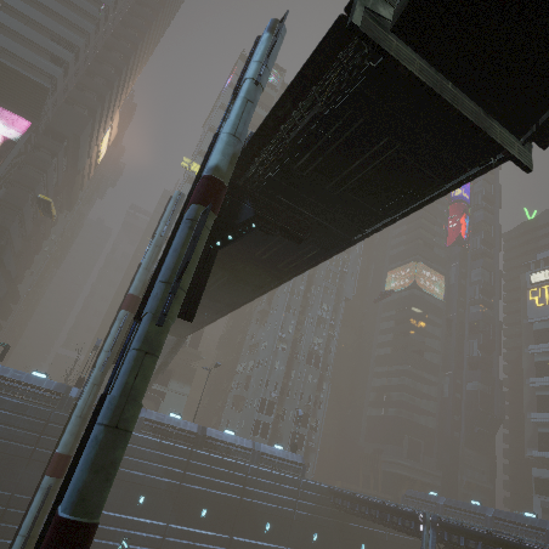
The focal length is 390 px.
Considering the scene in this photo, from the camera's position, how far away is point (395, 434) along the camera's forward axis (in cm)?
6586

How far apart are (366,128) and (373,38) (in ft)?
8.15

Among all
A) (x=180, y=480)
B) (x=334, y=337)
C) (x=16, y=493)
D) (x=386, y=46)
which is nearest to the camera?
(x=386, y=46)

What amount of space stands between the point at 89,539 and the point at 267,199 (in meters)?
10.3

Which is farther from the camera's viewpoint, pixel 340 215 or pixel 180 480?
pixel 180 480

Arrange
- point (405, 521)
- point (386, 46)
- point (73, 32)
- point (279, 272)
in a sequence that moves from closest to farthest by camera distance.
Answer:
1. point (386, 46)
2. point (279, 272)
3. point (405, 521)
4. point (73, 32)

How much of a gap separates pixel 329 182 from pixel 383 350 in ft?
234

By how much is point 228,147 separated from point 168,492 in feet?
104

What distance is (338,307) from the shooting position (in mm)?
67559

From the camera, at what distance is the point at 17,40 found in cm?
4703

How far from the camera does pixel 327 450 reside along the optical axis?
240ft

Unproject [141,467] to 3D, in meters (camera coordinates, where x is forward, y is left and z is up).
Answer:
(32.58, 11.17, -16.29)

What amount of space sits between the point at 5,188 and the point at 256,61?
4567 cm

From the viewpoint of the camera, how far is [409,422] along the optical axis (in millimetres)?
67000

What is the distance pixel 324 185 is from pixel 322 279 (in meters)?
54.4

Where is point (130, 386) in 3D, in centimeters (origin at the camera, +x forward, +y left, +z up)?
(894, 331, -260)

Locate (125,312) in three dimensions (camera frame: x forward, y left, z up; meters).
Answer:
(22.86, 8.70, -2.28)

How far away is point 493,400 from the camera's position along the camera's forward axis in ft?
229

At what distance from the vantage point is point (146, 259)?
24.5 metres

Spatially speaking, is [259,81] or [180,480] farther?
[180,480]

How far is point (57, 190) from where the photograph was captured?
65.6 meters

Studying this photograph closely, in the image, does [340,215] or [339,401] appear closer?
[340,215]

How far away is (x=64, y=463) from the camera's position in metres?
19.4
